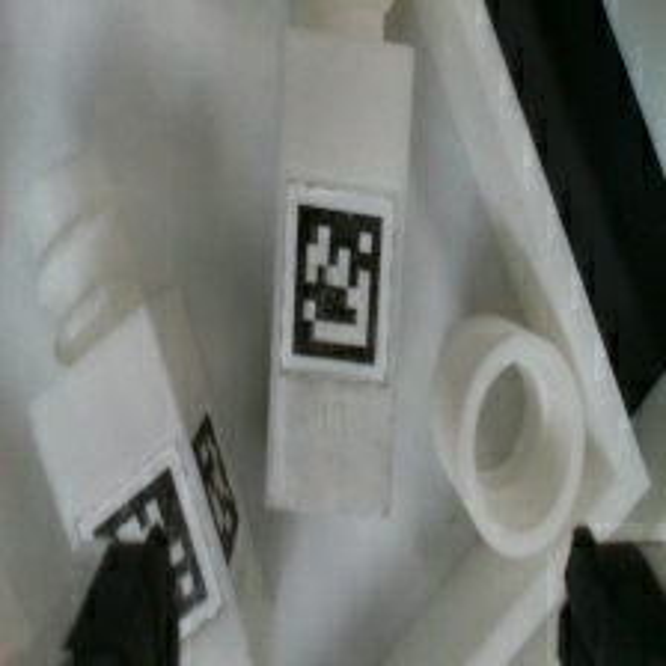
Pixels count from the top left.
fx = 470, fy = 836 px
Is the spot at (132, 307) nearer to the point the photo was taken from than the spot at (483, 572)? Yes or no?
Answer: Yes
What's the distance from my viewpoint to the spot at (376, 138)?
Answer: 10.9 cm
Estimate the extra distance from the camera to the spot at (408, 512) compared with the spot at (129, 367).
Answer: 3.9 cm
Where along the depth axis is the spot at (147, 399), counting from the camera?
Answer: 10.9 cm
